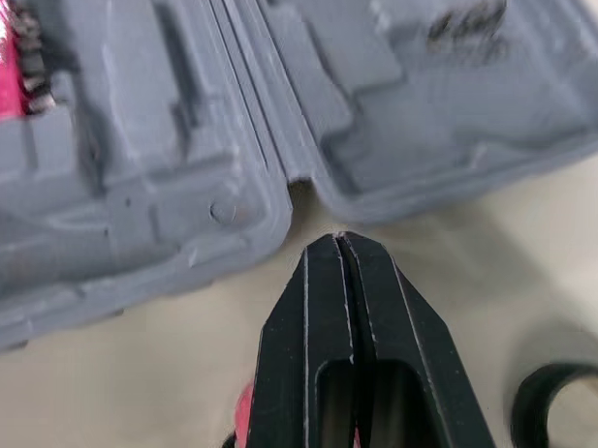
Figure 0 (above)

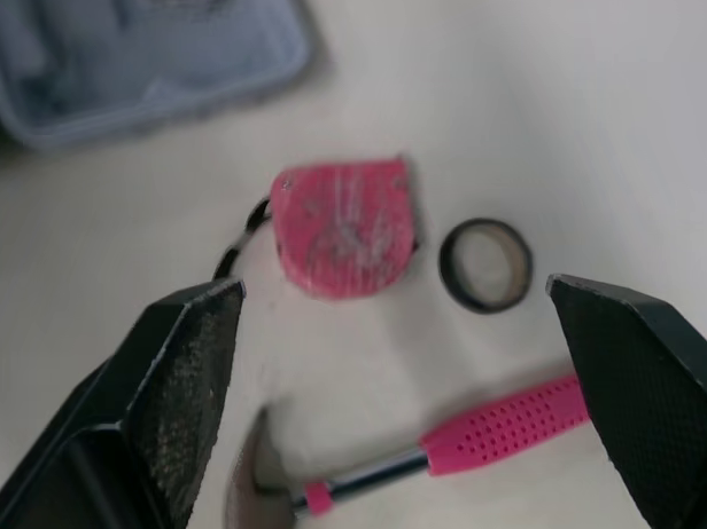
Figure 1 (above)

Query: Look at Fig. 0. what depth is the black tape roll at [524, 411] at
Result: 10.9 centimeters
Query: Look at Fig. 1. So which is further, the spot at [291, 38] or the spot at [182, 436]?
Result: The spot at [291, 38]
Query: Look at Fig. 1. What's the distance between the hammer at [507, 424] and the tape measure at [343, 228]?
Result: 10.6 centimeters
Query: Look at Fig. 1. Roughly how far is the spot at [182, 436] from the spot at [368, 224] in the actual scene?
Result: 13.5 centimeters
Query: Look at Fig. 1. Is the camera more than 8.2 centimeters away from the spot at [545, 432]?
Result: Yes
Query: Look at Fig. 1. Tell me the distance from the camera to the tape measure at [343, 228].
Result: 18.9 centimeters
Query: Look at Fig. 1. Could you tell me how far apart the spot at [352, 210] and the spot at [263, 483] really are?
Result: 11.4 centimeters
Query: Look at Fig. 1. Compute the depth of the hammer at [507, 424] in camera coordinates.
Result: 18.2 centimeters
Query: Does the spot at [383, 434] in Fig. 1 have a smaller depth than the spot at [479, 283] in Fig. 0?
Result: No
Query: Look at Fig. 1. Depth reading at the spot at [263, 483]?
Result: 16.9 centimeters
